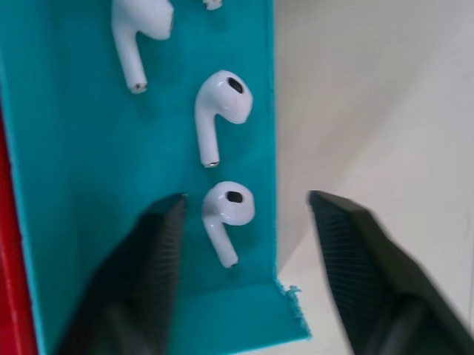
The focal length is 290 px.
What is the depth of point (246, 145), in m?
0.122
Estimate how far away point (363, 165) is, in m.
0.134
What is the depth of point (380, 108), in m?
0.132
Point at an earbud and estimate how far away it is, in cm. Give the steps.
Pixel: (226, 211)
Edge pixels: (214, 247), (238, 183)
Apparent span = √((238 − 214)² + (247 − 183)²) = 68 px
Real span ≈ 2.9 cm
Distance = focal length × real span / apparent span = 290 × 2.9 / 68 = 12.4 cm
